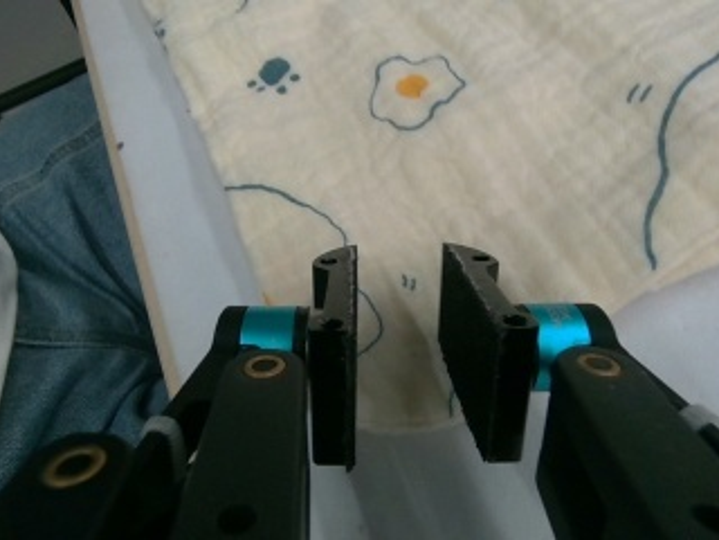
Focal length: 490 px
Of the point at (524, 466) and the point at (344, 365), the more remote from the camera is the point at (524, 466).
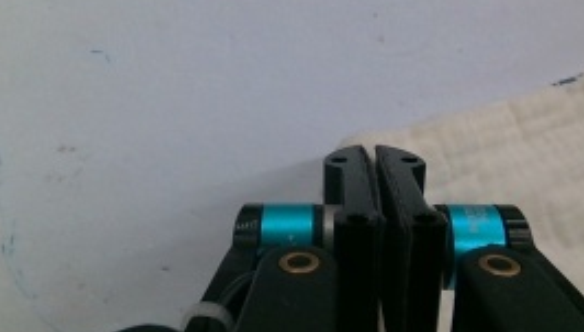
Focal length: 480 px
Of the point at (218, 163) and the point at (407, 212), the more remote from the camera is the point at (218, 163).
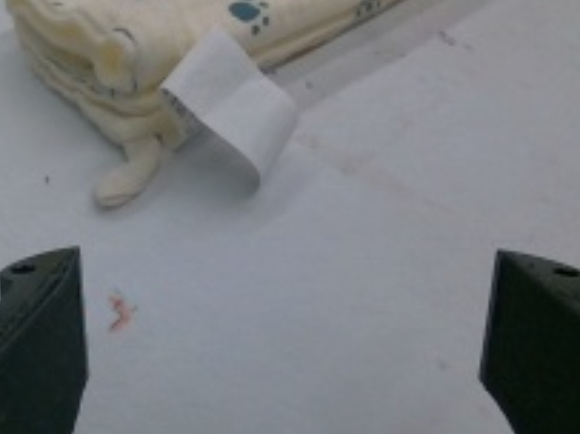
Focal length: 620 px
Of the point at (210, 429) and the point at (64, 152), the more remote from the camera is the point at (64, 152).
